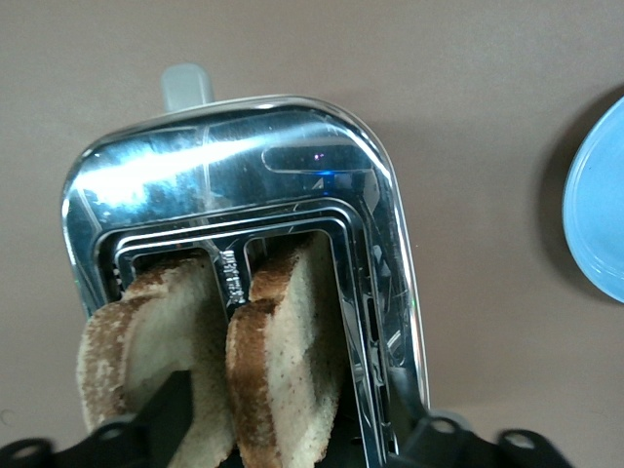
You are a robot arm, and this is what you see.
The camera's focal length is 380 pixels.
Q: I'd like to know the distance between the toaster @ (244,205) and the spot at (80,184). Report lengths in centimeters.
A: Roughly 7.2cm.
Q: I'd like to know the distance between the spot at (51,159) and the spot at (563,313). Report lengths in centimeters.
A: Roughly 49.1cm.
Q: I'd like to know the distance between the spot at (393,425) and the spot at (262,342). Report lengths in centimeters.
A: Roughly 6.0cm.
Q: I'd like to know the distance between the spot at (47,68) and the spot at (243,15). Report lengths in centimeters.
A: Roughly 17.8cm.
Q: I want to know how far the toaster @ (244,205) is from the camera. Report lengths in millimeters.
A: The depth is 152mm.
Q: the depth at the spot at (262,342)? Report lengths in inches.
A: That's 5.4in.
